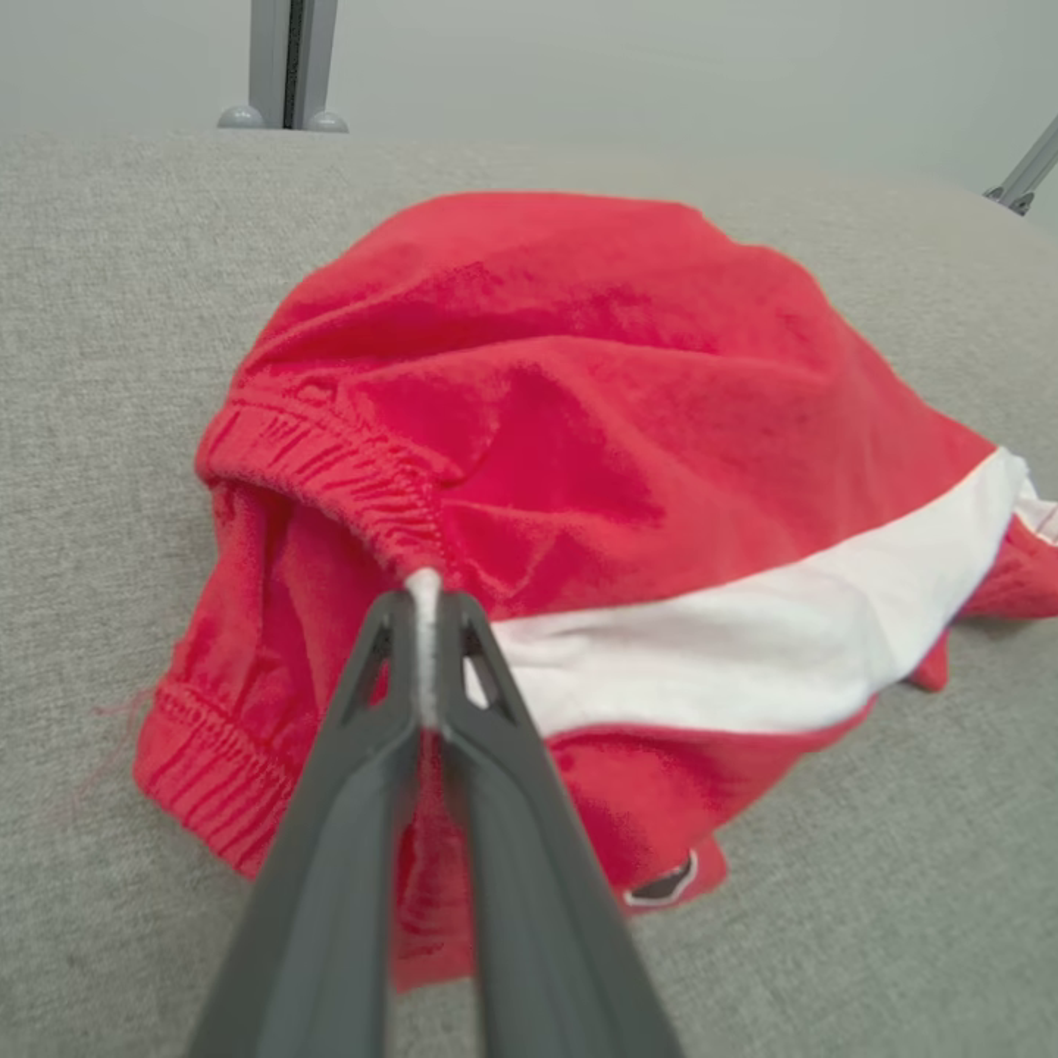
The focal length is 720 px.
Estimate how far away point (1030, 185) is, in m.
0.959
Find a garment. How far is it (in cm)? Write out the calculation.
Pixel: (619, 441)
Opposite edges: (252, 349), (776, 780)
Size in the image = √((776 - 252)² + (780 - 349)²) = 678 px
Real size ≈ 12.2 cm
Distance from the camera = focal length × real size / size in the image = 720 × 12.2 / 678 = 13.0 cm
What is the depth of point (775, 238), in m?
0.344
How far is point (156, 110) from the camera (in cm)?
56.9
